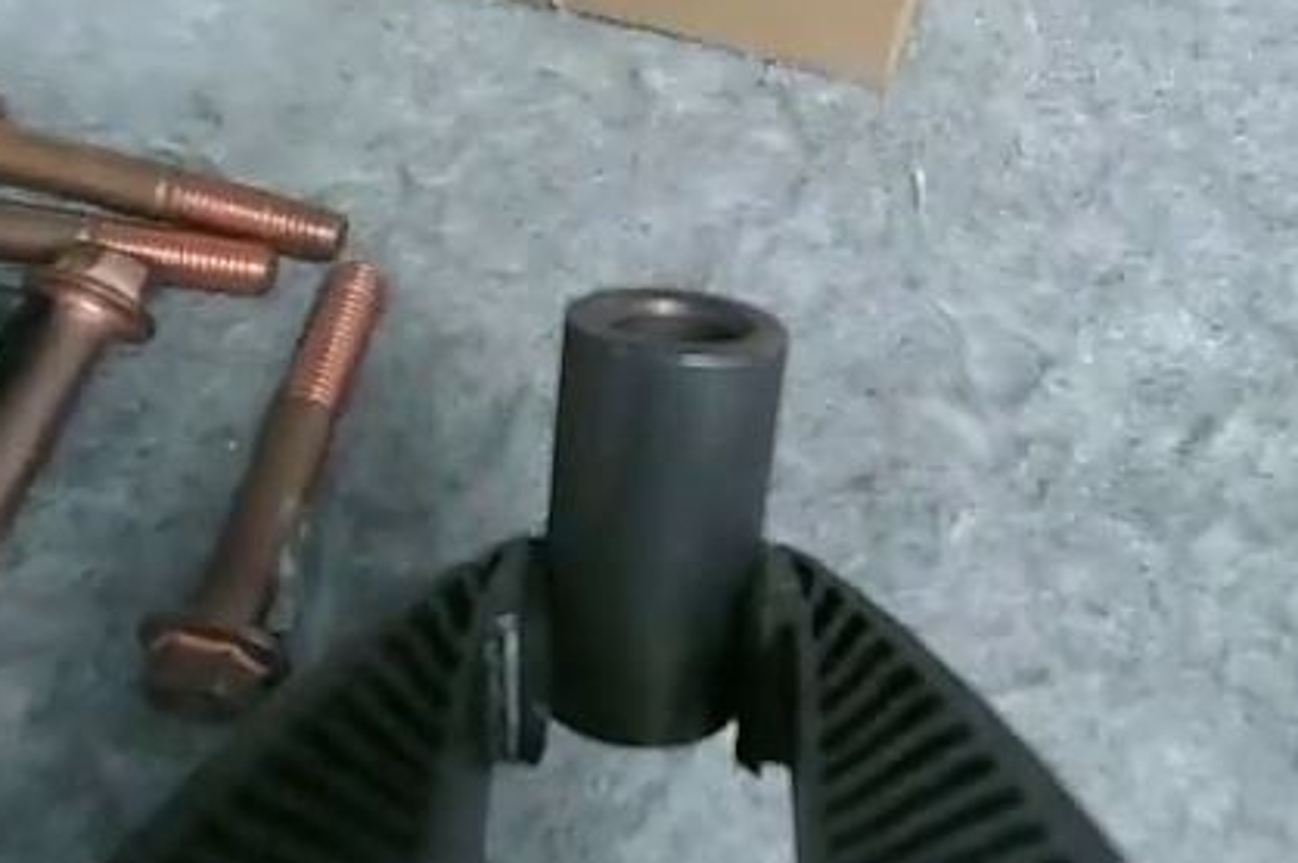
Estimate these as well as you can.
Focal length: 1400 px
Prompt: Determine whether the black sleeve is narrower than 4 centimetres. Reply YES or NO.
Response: YES

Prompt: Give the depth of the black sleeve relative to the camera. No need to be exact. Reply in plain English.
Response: Maybe 11 centimetres.

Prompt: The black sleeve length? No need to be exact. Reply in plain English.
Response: It's 4 centimetres long.

